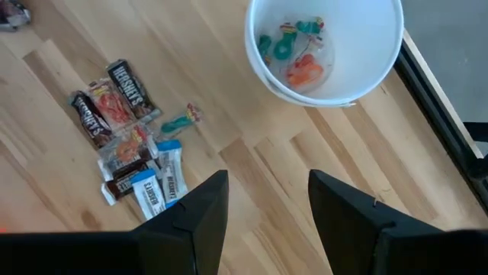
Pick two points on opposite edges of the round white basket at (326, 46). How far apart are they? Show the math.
Actual size ≈ 14.3 cm
Edges: (247, 53), (398, 53)
Size in the image = 398 - 247 = 151 px
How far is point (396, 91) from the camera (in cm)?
35.6
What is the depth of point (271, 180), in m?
0.353
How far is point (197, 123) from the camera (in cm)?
34.0
